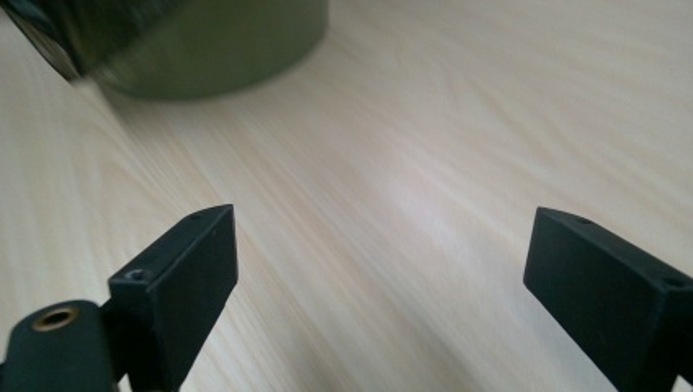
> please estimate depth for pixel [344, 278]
13.9 cm
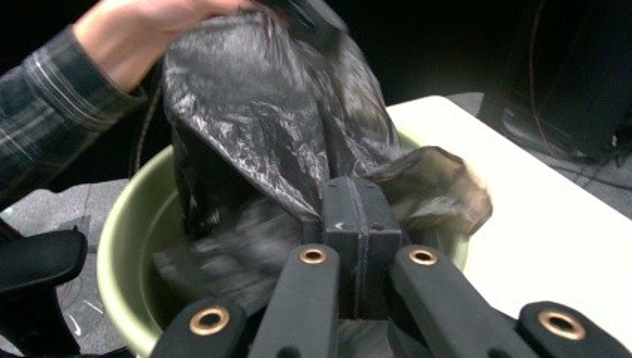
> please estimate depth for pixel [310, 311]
5.5 cm
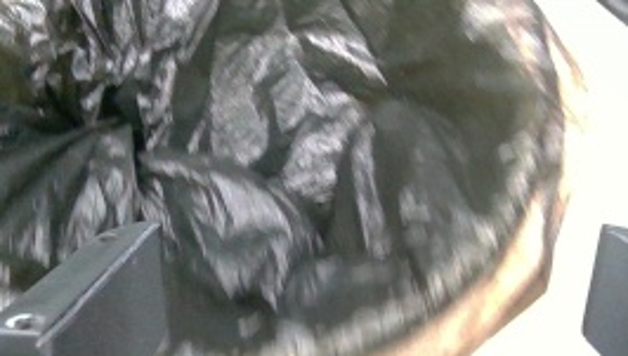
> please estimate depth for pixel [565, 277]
34.7 cm
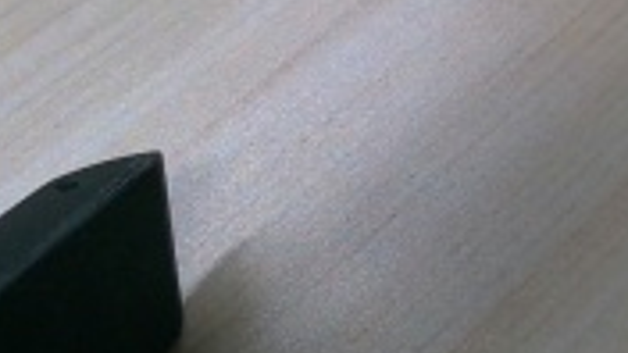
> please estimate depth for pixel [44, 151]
11.8 cm
